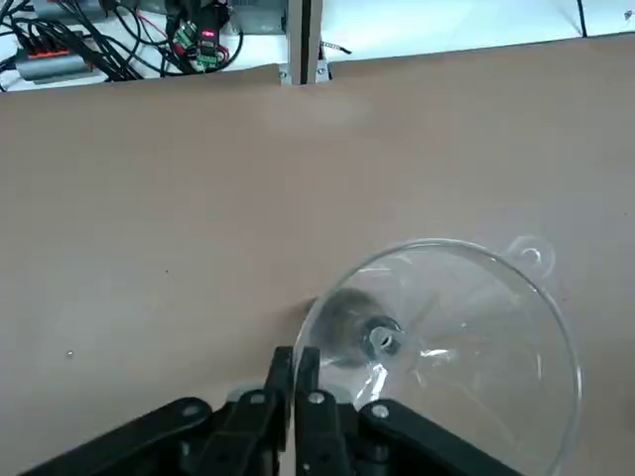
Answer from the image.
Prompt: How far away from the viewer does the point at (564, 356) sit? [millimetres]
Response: around 167 mm

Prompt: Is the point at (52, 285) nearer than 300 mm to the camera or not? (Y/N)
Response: N

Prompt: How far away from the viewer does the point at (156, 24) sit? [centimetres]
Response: around 59.2 cm

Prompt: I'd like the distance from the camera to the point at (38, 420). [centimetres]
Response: around 49.3 cm

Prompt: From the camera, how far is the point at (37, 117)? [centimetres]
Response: around 56.4 cm

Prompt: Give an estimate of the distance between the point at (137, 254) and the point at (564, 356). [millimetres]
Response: around 520 mm

